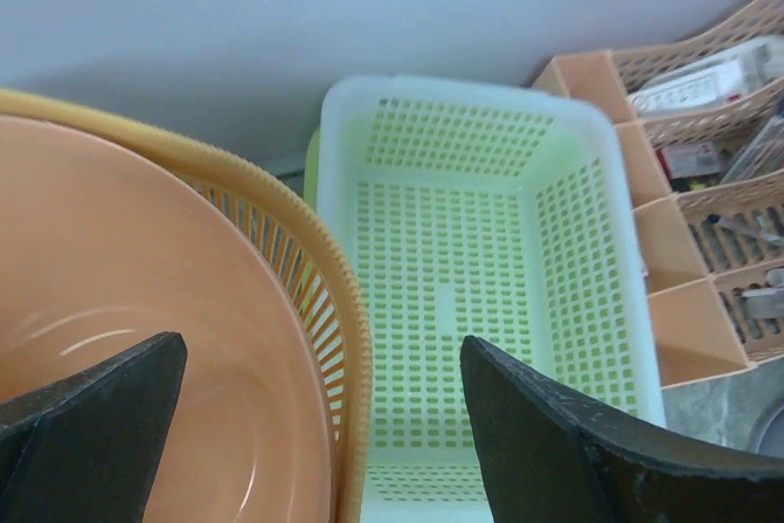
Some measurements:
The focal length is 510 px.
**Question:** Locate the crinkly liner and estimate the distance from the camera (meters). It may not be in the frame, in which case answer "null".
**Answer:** null

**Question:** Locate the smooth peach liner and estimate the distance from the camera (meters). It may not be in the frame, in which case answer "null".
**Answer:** (23, 269), 0.198 metres

